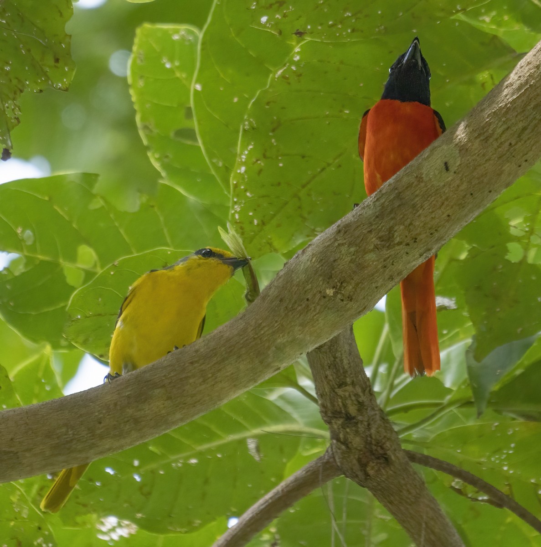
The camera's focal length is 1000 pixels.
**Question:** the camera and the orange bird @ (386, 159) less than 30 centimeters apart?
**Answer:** no

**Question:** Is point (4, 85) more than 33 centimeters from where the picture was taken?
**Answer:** yes

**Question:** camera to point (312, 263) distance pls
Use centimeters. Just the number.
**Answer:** 43.8

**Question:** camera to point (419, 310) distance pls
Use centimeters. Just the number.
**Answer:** 55.3

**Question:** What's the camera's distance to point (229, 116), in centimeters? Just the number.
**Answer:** 57.0

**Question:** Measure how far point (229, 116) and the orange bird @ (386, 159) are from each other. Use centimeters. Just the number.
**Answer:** 9.4

